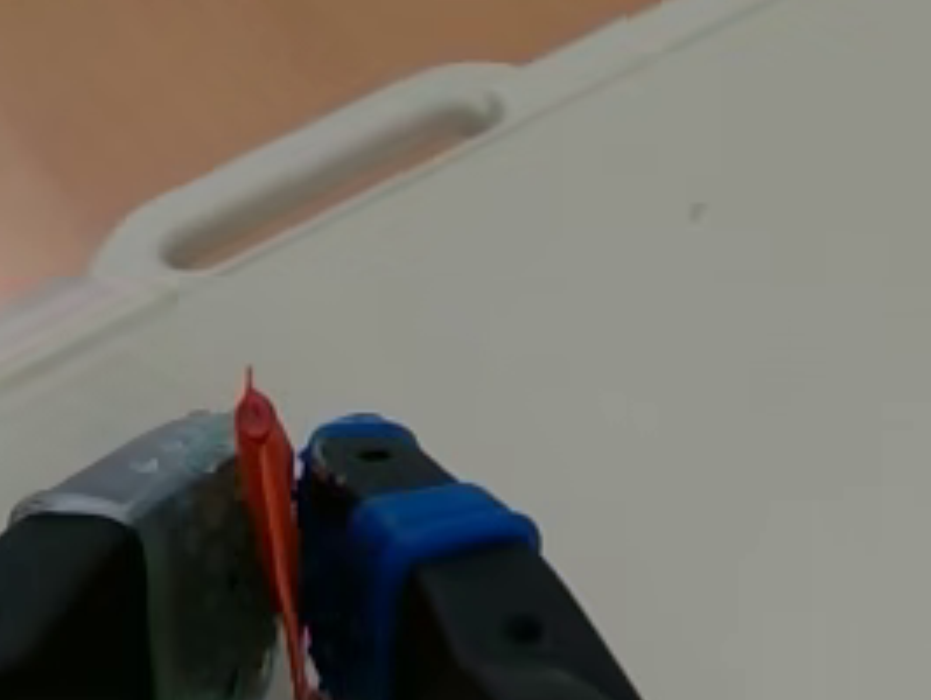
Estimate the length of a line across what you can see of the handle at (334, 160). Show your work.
Real span: about 12.8 cm
Edges: (96, 279), (513, 71)
Span in pixels = sqrt((513 - 96)^2 + (279 - 71)^2) = 466 px
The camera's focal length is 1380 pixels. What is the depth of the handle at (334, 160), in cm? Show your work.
Depth = focal length * real span / span in pixels = 1380 * 12.8 / 466 = 37.9 cm
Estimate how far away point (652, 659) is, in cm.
28.0
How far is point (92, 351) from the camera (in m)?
0.336
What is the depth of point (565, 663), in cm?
8.8
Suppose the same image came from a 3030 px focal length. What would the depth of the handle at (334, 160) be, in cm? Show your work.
Depth = focal length * real span / span in pixels = 3030 * 12.8 / 466 = 83.2 cm
